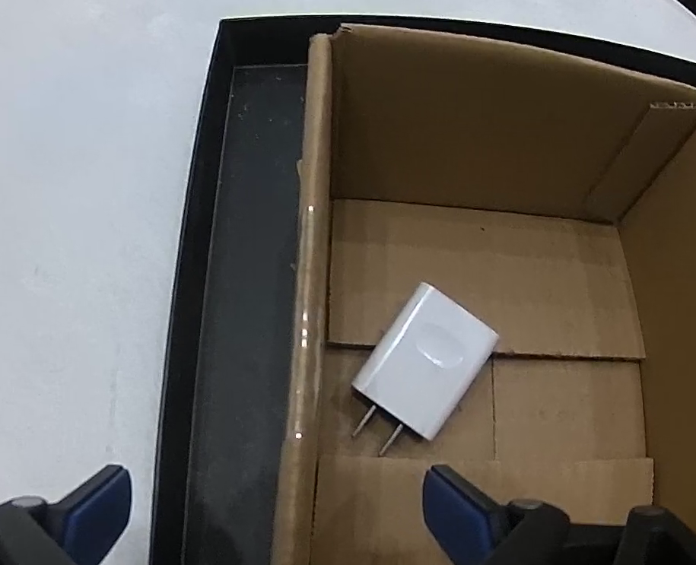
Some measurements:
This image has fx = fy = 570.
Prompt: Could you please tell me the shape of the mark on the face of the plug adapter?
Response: The mark on the face of the plug adapter is oval.

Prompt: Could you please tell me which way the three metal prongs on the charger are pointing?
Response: The charger actually has two visible metal prongs, and they point toward the lower left of the picture.

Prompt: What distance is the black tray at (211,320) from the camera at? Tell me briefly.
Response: Depth: 22.6 centimetres.

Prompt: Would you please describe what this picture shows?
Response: The picture shows a white plug adapter lying in an open brown cardboard box, which sits in a black tray on a pale surface, with dark gripper fingers with blue pads at the bottom edge.

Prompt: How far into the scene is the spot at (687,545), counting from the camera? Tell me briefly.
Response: 7.6 centimetres, roughly.

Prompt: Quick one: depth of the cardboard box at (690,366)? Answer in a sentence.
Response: It's 18.0 centimetres away.

